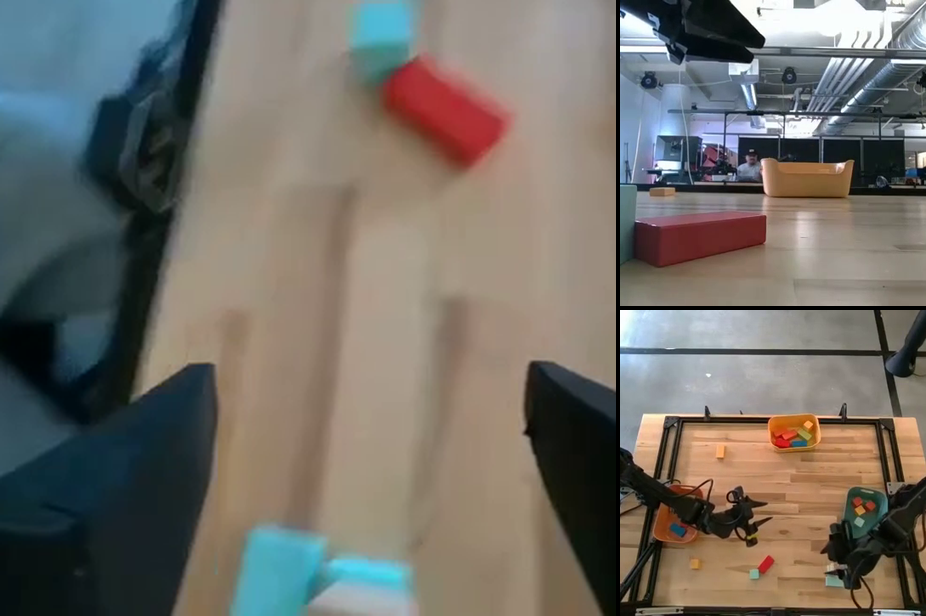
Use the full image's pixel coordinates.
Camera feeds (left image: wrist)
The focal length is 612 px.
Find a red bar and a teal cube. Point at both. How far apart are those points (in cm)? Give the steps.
Red bar: pixel (446, 107), depth ~ 30.2 cm
Teal cube: pixel (380, 29), depth ~ 30.6 cm
Gap in the image plane ~ 5.2 cm
Depth gap = 30.6 - 30.2 = 0.4 cm
Distance = sqrt(gap in the image plane**2 + depth gap**2) = sqrt(5.2**2 + 0.4**2) = 5.2 cm
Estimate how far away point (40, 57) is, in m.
1.571
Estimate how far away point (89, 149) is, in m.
0.279
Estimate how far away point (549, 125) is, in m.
0.306
